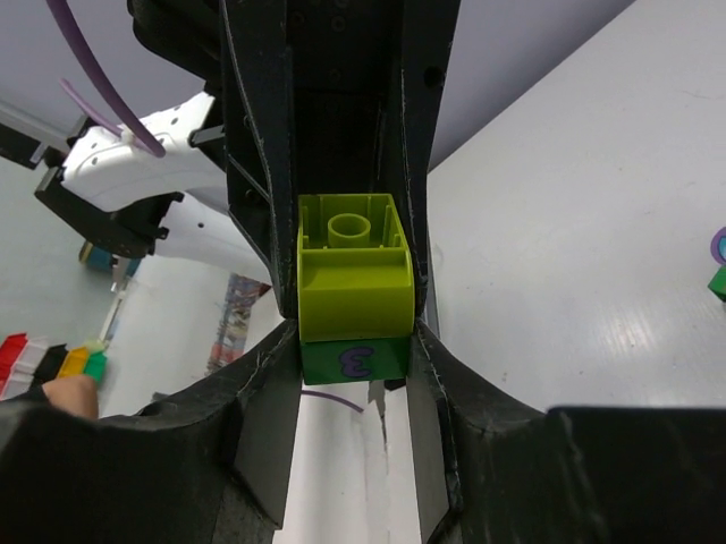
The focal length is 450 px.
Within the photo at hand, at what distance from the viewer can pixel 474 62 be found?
2.117ft

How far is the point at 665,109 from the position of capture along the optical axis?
17.51 inches

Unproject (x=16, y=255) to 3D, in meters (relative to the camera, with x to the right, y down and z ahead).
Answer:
(-1.719, -0.068, 2.130)

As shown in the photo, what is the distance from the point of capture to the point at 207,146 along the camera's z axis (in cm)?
30.8

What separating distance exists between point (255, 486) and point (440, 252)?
1.896 ft

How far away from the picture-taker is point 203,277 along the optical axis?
257.3 centimetres

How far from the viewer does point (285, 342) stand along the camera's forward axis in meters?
0.115

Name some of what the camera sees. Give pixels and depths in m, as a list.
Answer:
- green brick [354,358]: 0.132 m

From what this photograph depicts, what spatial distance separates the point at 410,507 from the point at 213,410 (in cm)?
49.5

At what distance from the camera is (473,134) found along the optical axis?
73.3 cm

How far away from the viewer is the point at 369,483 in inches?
22.70

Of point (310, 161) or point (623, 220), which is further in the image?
point (623, 220)

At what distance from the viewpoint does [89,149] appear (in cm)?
38.1

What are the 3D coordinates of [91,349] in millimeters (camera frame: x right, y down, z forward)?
(-1318, 377, 2075)

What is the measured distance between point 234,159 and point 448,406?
0.133 m

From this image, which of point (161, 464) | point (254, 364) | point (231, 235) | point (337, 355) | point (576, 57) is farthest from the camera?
point (576, 57)

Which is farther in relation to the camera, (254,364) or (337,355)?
(337,355)

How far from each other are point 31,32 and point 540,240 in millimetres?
760
